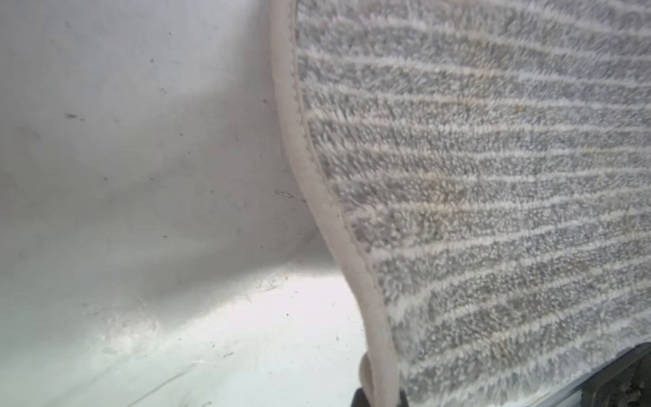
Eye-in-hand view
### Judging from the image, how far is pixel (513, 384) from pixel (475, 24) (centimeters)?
13.0

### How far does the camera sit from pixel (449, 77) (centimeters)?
11.8

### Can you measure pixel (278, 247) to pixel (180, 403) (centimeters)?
6.9

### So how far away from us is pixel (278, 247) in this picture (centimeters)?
13.3

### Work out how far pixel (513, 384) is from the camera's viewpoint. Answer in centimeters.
11.5

